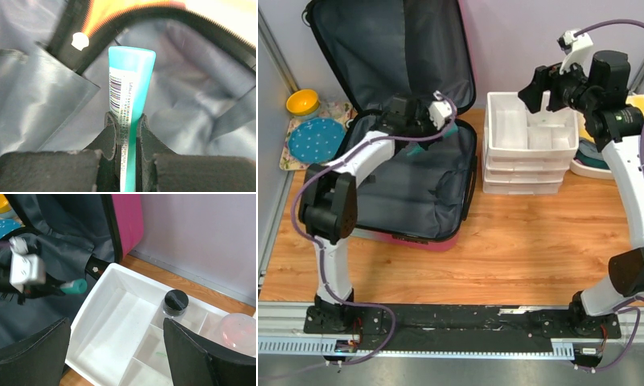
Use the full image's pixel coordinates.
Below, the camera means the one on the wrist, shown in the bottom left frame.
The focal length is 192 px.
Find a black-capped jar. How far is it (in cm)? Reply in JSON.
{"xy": [175, 303], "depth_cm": 23.6}
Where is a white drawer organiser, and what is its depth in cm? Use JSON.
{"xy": [108, 341], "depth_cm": 31.6}
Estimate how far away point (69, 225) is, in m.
0.51
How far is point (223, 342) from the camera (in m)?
0.21
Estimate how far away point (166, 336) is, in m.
0.14
